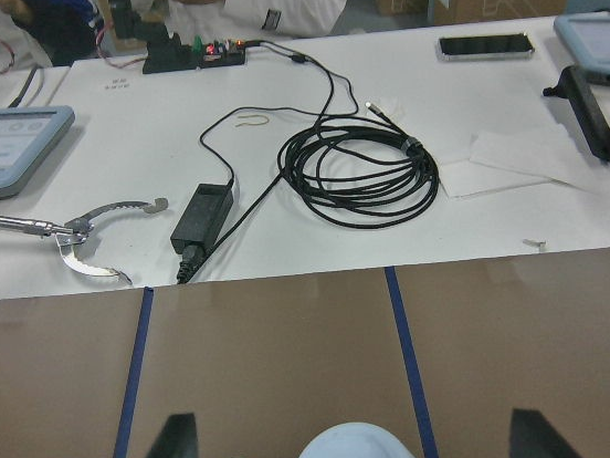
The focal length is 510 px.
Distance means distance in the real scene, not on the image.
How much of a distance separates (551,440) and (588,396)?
32.9 centimetres

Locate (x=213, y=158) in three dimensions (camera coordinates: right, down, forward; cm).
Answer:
(-13.9, -10.7, 78.8)

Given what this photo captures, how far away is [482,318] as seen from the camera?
1.494 ft

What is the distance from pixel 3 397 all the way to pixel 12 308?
9.9 cm

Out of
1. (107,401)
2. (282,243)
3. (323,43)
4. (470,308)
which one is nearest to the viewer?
(107,401)

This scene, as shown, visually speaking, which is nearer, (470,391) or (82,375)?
(470,391)

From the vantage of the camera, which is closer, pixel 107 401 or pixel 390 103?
pixel 107 401

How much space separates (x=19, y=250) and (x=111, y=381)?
0.332 meters

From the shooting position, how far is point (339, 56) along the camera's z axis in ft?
3.246

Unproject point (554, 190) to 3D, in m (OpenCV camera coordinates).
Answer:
(0.328, -0.050, 0.673)

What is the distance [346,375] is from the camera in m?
0.428

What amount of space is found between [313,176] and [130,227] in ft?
0.849

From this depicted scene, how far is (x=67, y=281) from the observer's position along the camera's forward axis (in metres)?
0.633

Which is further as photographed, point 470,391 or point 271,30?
point 271,30

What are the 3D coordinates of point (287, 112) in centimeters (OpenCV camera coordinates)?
(-2.9, -19.6, 86.7)

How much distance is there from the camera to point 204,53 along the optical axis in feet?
3.309

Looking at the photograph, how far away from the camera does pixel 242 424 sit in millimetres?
406

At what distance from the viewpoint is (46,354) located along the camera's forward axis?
46.8cm

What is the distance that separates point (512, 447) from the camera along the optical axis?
0.143 meters

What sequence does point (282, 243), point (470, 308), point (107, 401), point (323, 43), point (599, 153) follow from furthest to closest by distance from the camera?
point (323, 43) → point (599, 153) → point (282, 243) → point (470, 308) → point (107, 401)

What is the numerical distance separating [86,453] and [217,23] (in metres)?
1.008

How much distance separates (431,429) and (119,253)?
1.462 ft

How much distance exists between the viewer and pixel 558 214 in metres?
0.643
